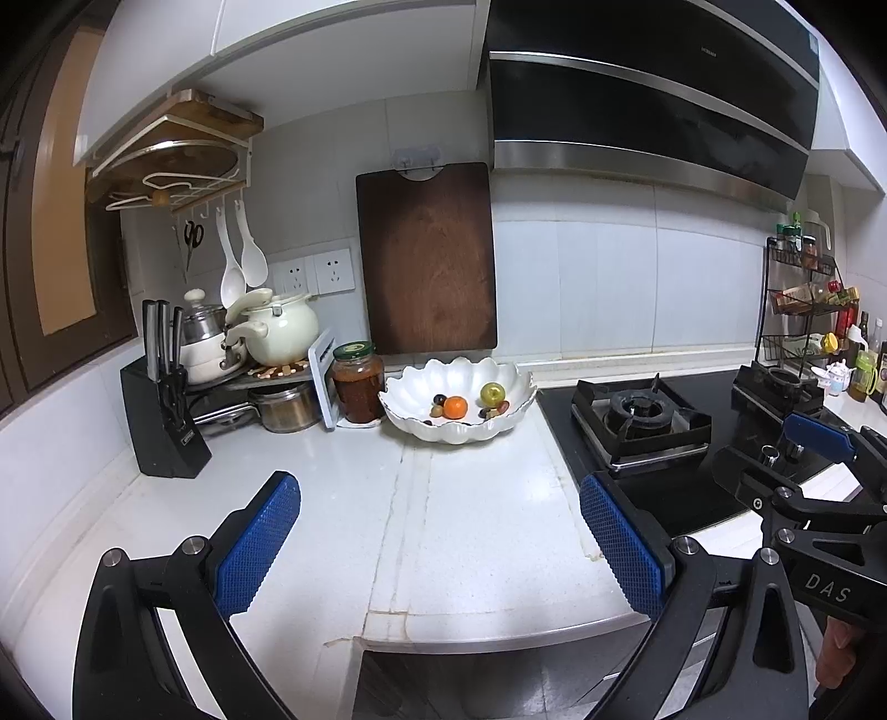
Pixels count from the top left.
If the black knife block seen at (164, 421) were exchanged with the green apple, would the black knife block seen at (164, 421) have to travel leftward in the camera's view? no
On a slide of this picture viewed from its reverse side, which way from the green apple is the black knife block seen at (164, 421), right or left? right
